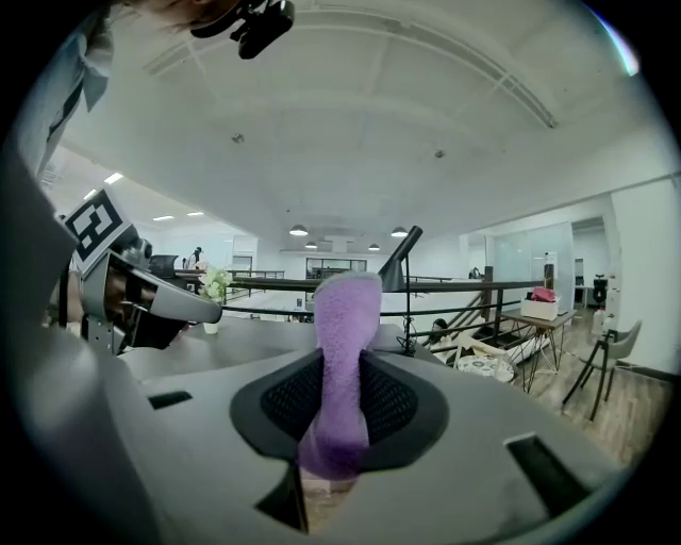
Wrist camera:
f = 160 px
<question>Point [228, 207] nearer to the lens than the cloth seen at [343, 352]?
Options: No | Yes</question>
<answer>No</answer>
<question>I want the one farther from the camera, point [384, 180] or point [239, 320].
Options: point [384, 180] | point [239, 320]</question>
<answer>point [384, 180]</answer>
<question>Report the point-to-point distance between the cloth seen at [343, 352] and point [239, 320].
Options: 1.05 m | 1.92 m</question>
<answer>1.05 m</answer>
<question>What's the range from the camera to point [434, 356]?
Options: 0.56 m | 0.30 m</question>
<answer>0.56 m</answer>
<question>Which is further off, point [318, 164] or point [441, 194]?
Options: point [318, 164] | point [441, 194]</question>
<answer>point [441, 194]</answer>
